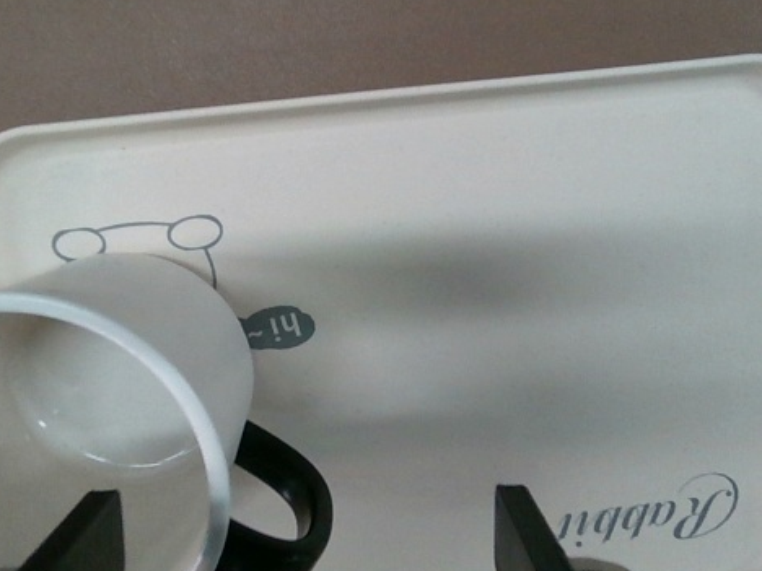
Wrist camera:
Input: In the left-right direction, how far is the cup located at <39, 435> from the fingers?
Output: left 10.1 cm
Input: How far away from the viewer does the cup located at <39, 435> sit?
Output: 22.3 cm
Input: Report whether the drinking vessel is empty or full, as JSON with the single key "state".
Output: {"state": "empty"}
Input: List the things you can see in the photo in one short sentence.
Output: There is a white mug with a black handle, a pale tray printed with a line drawing and lettering, a brown surface, and the dark tips of a gripper.
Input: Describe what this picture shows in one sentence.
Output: A close-up from a gripper's camera shows a white mug with a black handle on a pale tray decorated with an upside-down "Rabbit" print, set against a brown surface.
